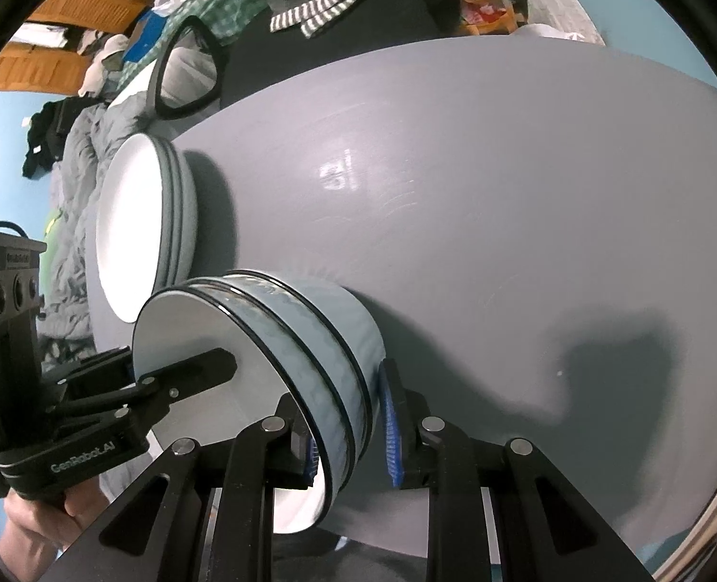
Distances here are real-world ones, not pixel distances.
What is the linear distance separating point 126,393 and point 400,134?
0.621ft

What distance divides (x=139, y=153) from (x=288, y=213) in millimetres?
183

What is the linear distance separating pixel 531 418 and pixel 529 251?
9.1 centimetres

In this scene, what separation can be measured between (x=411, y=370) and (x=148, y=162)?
0.294 meters

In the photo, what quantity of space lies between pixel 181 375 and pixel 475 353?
147mm

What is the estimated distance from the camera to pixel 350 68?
15.2 cm

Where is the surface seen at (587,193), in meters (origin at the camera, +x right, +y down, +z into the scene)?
(0.117, -0.050, 0.111)

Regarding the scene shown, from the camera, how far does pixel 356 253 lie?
166 mm

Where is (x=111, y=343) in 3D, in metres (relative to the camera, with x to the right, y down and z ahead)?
(-0.407, 0.085, 0.355)

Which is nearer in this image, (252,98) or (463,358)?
(463,358)

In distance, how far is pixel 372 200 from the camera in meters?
0.159

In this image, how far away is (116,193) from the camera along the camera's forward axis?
0.226m

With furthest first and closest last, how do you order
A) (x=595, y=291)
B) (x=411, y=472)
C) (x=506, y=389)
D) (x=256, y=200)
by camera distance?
(x=256, y=200)
(x=506, y=389)
(x=595, y=291)
(x=411, y=472)

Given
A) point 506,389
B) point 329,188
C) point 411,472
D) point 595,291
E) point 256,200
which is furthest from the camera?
point 256,200

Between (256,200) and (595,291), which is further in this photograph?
(256,200)

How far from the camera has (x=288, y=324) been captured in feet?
0.286

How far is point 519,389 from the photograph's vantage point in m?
0.136

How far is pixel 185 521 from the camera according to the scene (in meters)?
0.040

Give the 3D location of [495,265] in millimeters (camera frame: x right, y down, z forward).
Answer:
(69, -13, 136)

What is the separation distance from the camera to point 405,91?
0.141m

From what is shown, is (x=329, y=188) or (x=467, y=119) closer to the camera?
(x=467, y=119)

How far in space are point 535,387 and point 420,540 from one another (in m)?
0.159

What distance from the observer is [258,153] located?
0.186 meters
